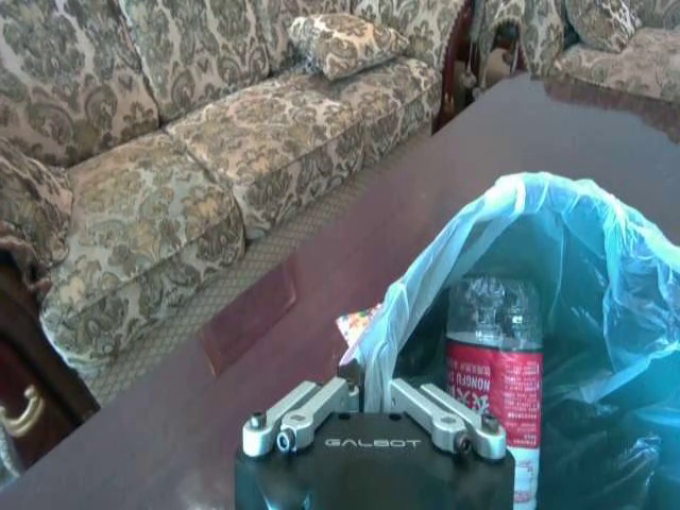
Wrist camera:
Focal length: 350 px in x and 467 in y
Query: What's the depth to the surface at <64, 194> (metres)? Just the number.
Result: 1.018
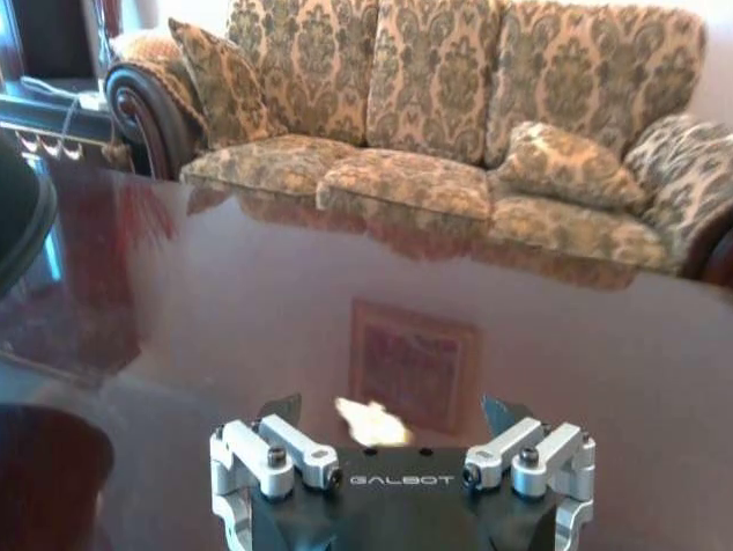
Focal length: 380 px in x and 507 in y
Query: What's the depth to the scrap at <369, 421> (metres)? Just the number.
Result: 0.376
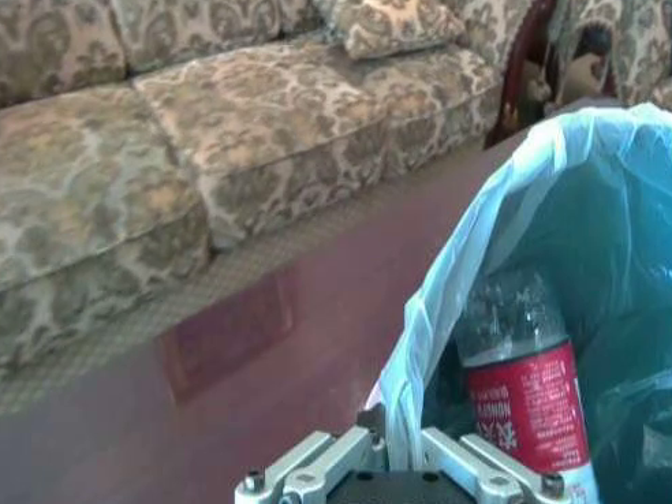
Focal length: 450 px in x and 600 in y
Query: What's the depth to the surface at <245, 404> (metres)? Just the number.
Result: 0.594
